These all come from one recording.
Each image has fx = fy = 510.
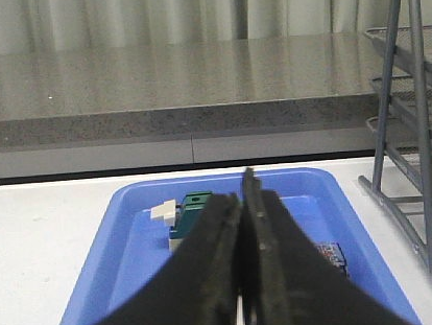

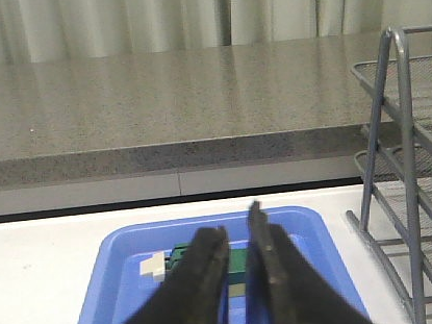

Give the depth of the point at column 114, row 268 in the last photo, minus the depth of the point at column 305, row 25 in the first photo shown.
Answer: -72.8 centimeters
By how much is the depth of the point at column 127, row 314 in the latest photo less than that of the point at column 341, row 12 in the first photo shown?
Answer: 77.2 centimeters
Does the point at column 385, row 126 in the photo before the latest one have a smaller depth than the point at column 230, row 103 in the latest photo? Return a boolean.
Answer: True
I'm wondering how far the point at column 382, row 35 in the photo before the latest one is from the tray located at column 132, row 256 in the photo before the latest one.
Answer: 37.7 centimeters
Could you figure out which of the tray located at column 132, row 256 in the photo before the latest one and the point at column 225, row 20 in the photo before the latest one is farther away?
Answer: The point at column 225, row 20 in the photo before the latest one
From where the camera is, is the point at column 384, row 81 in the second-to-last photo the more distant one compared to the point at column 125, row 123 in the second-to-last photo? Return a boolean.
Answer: False
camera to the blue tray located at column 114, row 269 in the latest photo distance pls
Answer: 58.5 centimeters
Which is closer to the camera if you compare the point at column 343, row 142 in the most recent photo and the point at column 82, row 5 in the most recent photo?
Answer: The point at column 343, row 142 in the most recent photo
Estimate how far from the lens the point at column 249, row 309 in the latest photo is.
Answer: 11.6 centimeters
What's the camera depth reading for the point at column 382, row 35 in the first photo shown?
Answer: 59.0 centimeters
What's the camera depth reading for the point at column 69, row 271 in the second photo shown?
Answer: 62.0 centimeters
